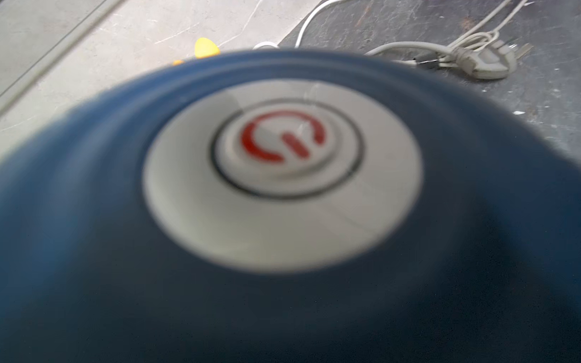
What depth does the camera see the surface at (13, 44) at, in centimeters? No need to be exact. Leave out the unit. 35
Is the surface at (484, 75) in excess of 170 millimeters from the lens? Yes.
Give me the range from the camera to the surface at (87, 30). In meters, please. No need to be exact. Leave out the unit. 0.38
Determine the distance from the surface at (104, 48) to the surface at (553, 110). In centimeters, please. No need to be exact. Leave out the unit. 60
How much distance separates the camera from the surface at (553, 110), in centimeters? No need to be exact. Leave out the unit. 19
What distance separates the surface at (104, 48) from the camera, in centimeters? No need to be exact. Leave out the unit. 40
